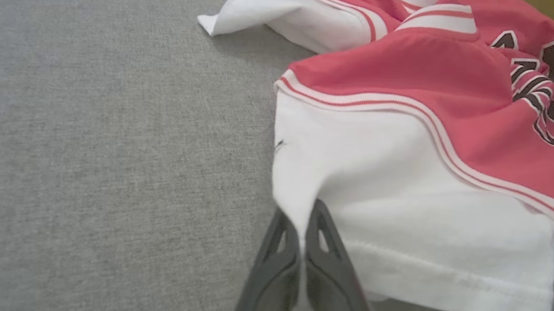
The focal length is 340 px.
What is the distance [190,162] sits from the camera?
0.150 meters

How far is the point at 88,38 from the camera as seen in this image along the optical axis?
0.194 m

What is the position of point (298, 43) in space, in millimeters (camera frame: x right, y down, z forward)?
(14, -72, 222)

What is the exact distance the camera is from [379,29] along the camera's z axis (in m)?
0.204

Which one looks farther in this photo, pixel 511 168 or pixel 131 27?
pixel 131 27

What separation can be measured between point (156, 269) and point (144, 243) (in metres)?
0.011

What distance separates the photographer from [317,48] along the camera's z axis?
216mm

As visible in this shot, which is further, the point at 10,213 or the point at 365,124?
the point at 365,124

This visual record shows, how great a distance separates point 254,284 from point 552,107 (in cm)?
24.1

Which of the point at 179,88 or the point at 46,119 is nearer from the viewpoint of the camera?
the point at 46,119

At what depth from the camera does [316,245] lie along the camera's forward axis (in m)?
0.082

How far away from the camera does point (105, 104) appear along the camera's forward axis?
0.534ft

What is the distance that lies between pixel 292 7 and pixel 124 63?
0.317 feet

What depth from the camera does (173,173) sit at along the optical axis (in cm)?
14.4

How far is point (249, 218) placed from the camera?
0.449 feet

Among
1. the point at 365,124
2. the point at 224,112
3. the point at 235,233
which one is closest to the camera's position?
the point at 235,233

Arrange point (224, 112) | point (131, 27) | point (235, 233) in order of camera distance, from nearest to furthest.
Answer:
point (235, 233) < point (224, 112) < point (131, 27)

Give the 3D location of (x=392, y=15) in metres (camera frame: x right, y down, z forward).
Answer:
(0.077, -0.093, 0.224)

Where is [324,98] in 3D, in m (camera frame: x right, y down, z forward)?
(0.024, -0.029, 0.171)

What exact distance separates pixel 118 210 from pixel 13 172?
42 millimetres

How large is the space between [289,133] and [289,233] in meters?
0.063

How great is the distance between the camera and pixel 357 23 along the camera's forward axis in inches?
7.96

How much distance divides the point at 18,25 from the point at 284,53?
0.485 ft
